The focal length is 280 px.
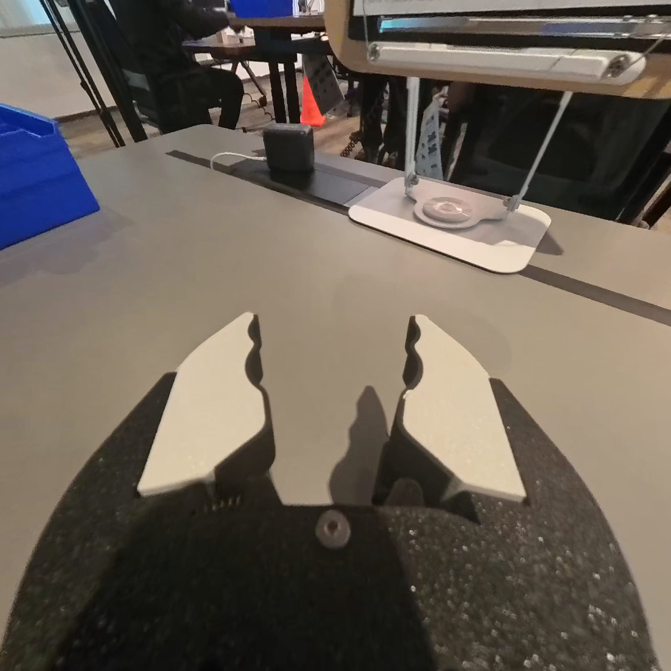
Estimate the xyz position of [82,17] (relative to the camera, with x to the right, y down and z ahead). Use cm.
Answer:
(-73.8, -92.7, 82.2)

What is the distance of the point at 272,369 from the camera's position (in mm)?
226

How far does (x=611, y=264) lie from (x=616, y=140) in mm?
616

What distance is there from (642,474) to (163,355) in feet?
1.132

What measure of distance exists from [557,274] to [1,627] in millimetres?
469

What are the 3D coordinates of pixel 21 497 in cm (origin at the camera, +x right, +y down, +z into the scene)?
(-19.0, 9.8, 17.0)

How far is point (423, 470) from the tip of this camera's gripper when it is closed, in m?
0.089

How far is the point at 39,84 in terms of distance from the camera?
128.84 inches

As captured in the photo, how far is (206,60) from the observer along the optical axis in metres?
3.274

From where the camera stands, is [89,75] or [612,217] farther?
[89,75]

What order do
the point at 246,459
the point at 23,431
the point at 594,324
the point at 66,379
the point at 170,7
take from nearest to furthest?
the point at 246,459 → the point at 23,431 → the point at 66,379 → the point at 594,324 → the point at 170,7

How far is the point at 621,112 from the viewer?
0.612 metres

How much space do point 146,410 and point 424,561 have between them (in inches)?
2.89

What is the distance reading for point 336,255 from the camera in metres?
0.325

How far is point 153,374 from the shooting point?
22.5 centimetres

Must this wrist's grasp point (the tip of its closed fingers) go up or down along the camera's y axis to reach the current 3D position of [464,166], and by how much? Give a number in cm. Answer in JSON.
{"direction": "up", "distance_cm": 55.5}

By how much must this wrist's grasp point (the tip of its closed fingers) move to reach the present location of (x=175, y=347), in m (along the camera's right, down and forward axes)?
(-0.138, 0.020, 0.098)

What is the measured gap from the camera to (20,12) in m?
3.011

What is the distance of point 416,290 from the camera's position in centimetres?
28.3

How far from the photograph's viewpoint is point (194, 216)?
1.281 feet

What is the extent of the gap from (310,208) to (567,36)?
0.936ft

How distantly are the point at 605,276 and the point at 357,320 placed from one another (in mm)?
265

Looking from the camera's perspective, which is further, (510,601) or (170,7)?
(170,7)

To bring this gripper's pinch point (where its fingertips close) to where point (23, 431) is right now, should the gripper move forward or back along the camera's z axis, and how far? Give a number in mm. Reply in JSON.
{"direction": "forward", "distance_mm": 53}

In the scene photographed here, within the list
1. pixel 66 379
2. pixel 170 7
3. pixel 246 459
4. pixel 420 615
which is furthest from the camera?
pixel 170 7

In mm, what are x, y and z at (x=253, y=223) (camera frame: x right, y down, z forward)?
(-109, -150, 375)
